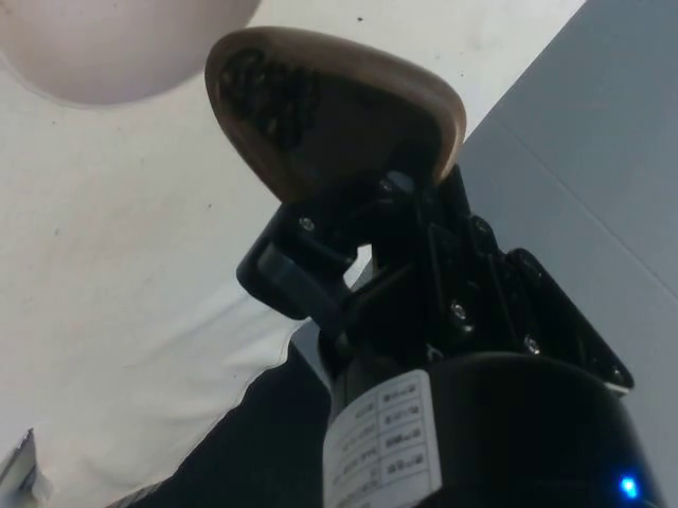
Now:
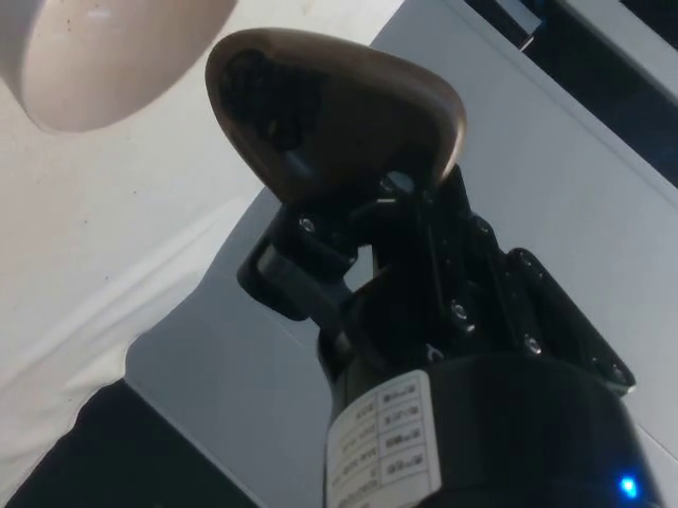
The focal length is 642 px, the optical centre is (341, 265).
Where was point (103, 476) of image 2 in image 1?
[276, 455]
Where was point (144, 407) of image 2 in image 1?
[322, 397]
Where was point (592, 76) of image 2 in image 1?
out of view
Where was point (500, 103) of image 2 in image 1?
out of view
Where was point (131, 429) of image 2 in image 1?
[308, 415]
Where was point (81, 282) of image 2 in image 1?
[218, 264]
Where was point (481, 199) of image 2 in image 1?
out of view
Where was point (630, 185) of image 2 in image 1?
out of view
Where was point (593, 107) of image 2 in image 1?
out of view
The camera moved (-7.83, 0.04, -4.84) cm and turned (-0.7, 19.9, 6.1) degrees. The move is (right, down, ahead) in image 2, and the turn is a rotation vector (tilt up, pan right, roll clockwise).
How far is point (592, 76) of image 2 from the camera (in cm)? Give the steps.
Match in image 1: out of view, so can't triangulate
Estimated depth ≈ 164.5 cm
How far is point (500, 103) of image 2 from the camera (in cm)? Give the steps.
Match in image 1: out of view, so can't triangulate
Estimated depth ≈ 126.2 cm
